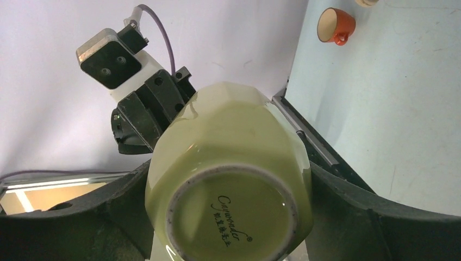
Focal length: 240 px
Operator: What about the pale yellow-green cup, within 10 centimeters of the jaw tips?
[A] No
[B] Yes
Robot: B
